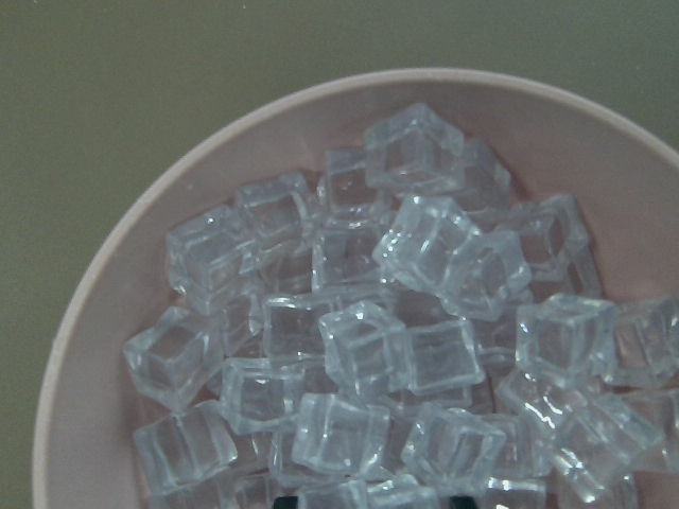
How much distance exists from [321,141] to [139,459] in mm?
115

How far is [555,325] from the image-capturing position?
0.143 meters

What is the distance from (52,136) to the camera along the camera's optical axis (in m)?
0.225

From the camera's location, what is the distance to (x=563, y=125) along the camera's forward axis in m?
0.133

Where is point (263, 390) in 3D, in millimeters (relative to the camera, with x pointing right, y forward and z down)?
(-25, 160, 43)

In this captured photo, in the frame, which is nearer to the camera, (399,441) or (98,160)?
(399,441)

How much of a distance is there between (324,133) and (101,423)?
0.343 feet

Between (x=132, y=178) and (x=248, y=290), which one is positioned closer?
(x=248, y=290)

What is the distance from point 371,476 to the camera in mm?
156

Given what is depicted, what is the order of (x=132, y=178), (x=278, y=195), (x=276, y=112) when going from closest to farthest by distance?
(x=276, y=112), (x=278, y=195), (x=132, y=178)

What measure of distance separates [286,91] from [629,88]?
0.157 metres

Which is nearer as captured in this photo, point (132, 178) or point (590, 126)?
point (590, 126)

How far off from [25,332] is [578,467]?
0.224 meters

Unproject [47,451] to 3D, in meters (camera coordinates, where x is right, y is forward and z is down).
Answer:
(-0.072, 0.121, 0.048)

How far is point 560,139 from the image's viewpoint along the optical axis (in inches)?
5.47

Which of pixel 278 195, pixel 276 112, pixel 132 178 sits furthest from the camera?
pixel 132 178

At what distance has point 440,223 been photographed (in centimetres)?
14.8

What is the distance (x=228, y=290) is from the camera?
153mm

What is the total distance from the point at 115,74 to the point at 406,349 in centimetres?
18.4

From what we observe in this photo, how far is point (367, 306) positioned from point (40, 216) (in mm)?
162

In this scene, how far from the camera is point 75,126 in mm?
226

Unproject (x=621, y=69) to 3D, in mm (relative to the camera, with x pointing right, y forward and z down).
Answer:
(130, 227, -87)

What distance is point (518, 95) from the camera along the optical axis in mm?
128
